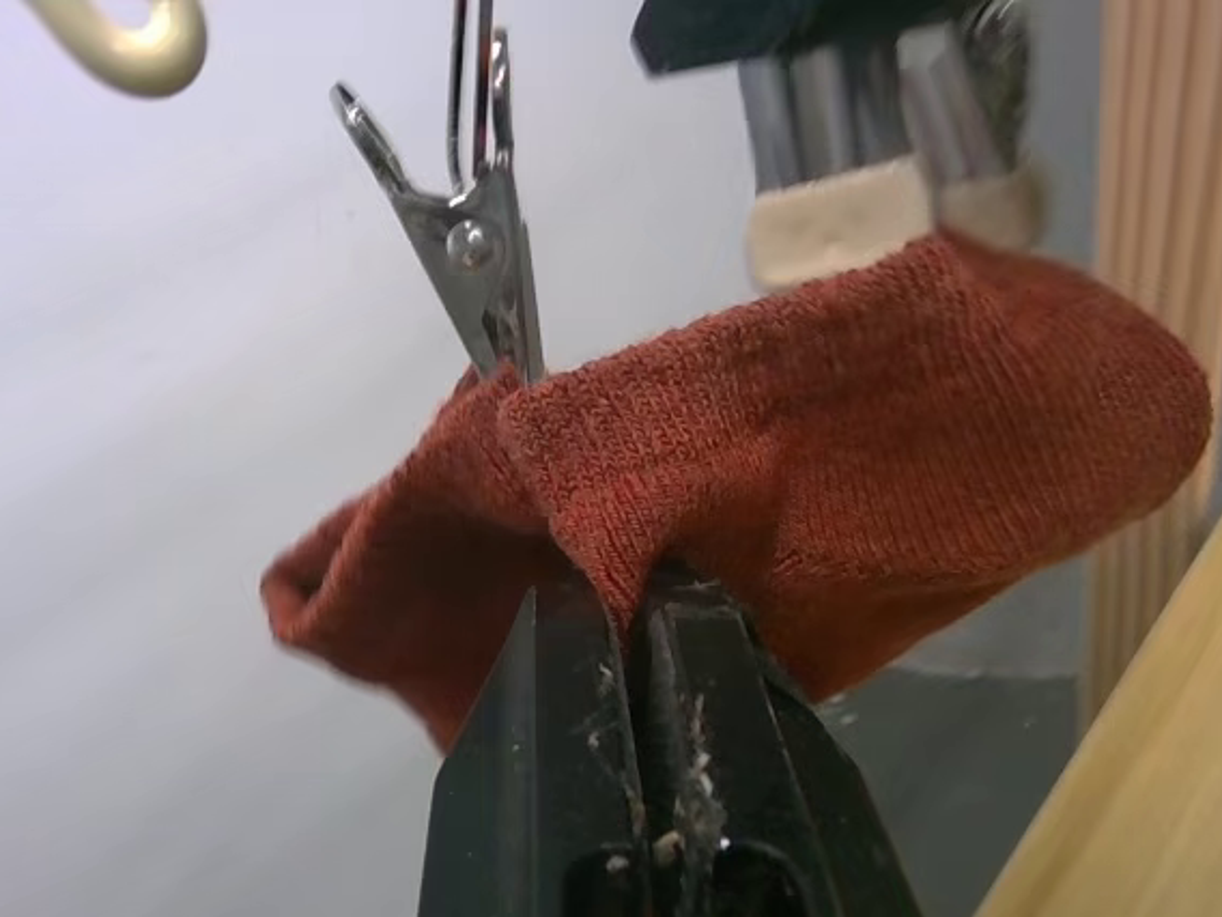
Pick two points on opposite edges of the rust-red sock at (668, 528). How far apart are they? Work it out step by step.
Actual size ≈ 11.6 cm
Endpoints: (282, 644), (1201, 369)
Size in pixels = sqrt((1201 - 282)^2 + (644 - 369)^2) = 959 px
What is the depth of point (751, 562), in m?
0.094
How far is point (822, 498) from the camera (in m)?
0.094
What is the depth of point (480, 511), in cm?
9.4
